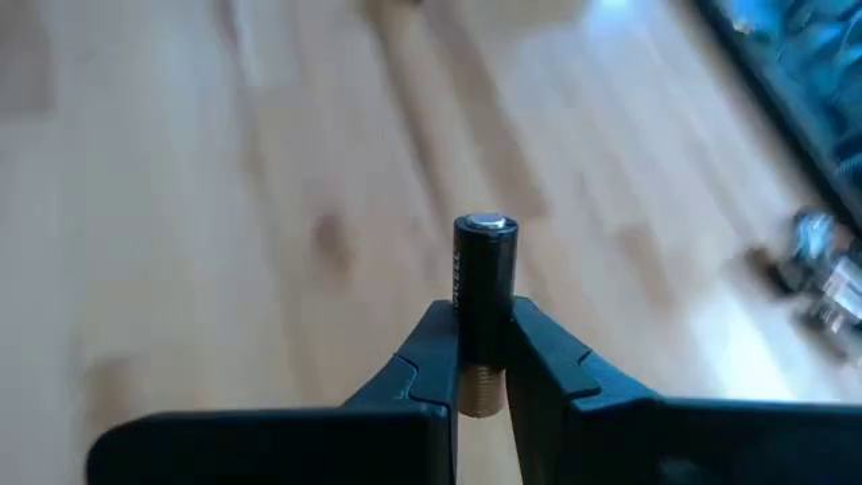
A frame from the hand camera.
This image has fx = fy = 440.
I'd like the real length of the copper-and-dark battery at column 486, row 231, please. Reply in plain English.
The actual length of the copper-and-dark battery at column 486, row 231 is close to 46 mm.

